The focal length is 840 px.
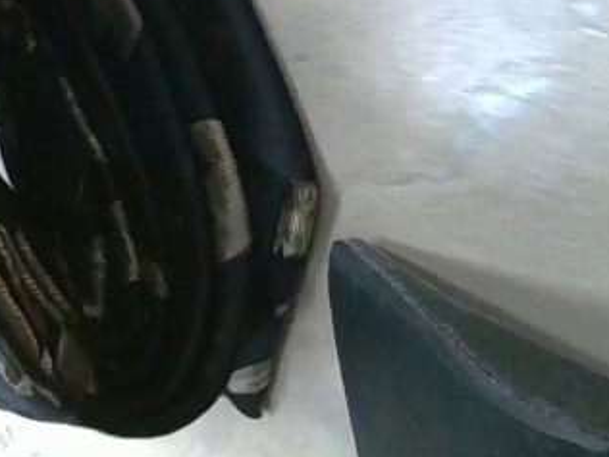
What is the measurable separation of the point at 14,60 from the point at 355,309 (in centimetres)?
7.8

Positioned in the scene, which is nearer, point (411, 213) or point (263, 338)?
point (411, 213)

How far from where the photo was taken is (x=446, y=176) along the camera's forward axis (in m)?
0.139

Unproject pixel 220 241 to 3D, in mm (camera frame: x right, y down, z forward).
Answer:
(-16, 2, 151)

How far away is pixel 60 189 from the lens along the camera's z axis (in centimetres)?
15.4

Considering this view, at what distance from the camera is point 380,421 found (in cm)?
12.0

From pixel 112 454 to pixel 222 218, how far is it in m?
0.113

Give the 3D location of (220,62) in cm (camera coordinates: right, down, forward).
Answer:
(-1.5, -3.0, 15.0)

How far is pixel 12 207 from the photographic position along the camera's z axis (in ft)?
0.439

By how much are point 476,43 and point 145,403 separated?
0.082 metres

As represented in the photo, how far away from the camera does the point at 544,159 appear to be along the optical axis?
0.127 m

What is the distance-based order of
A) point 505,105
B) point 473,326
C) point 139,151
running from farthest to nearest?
point 139,151 > point 505,105 > point 473,326

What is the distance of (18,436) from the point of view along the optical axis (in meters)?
0.275

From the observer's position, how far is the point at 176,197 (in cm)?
15.0

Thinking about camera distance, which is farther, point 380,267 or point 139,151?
point 139,151

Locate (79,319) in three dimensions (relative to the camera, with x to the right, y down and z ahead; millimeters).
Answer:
(-40, 16, 145)

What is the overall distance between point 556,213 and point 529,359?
0.125 feet

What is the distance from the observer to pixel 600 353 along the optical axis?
0.130 m

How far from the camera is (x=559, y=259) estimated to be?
0.427ft

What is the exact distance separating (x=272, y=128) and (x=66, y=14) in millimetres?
44

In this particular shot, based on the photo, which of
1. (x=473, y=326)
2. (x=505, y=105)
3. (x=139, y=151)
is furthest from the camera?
(x=139, y=151)

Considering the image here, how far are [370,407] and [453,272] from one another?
0.030 metres

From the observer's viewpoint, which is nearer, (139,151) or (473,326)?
(473,326)
